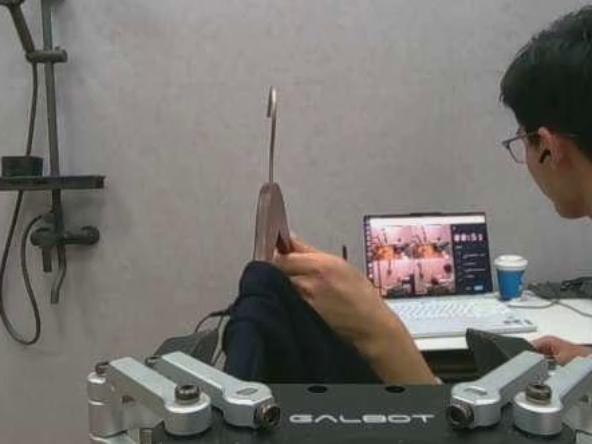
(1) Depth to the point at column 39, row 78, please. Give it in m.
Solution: 1.58
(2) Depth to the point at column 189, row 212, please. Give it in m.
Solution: 1.62
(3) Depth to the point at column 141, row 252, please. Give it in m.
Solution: 1.63
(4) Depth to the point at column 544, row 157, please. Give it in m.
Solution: 0.67
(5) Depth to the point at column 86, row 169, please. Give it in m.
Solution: 1.61
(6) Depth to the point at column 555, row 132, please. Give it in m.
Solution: 0.64
